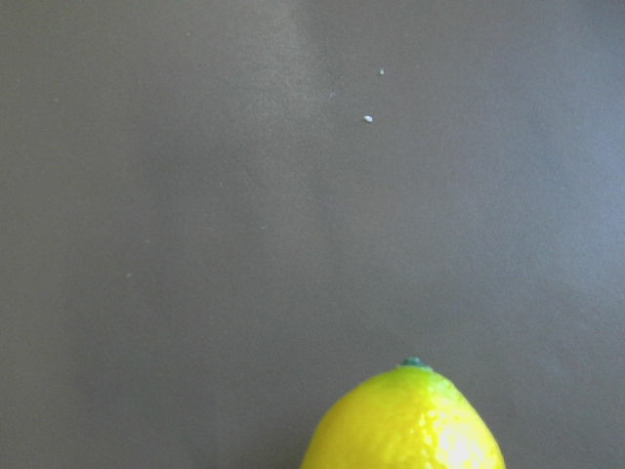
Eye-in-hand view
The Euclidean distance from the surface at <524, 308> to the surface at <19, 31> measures 10.1 inches.
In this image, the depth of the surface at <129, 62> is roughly 8.1 inches.
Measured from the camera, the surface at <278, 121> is 7.7 inches away.
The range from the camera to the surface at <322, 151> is 7.6 inches.
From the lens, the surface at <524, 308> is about 6.8 inches away.
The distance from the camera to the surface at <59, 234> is 7.3 inches.
